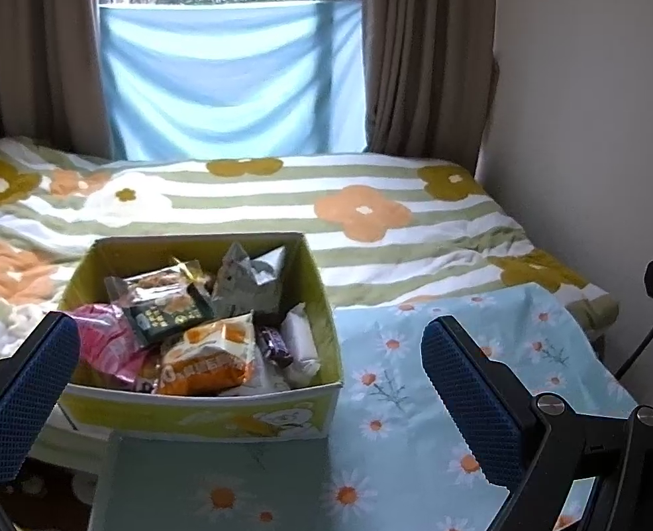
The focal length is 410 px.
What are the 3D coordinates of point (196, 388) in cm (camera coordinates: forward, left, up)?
(42.7, 14.0, -14.2)

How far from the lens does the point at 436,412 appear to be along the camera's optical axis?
566 millimetres

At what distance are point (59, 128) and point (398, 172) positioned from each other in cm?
157.0

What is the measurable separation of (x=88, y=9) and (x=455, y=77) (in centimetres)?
162.6

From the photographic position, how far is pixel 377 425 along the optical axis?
1.787 ft

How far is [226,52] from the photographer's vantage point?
62.10 inches

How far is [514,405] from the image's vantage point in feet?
0.281

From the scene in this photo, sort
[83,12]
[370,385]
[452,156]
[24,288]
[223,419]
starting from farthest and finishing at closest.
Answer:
[452,156] → [83,12] → [24,288] → [370,385] → [223,419]

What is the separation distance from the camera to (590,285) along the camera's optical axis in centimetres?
98.5

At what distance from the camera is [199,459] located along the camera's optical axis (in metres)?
0.464

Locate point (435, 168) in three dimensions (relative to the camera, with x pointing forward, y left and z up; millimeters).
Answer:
(1698, -484, 406)

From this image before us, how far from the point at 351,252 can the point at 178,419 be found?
0.869 metres

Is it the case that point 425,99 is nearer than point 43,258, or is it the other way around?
point 43,258

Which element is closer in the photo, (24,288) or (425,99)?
(24,288)

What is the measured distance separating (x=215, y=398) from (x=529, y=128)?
4.978 feet

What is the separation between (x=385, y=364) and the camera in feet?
2.110

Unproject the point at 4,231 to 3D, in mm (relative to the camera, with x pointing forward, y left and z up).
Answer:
(972, 988, 72)

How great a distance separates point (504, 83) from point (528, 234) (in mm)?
641

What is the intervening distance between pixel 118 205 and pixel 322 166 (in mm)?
805

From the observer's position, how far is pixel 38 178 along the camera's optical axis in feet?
4.070

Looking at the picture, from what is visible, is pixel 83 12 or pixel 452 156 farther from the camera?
pixel 452 156

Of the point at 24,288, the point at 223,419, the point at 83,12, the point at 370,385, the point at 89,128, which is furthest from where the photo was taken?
the point at 89,128

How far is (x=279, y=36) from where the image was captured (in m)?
1.587
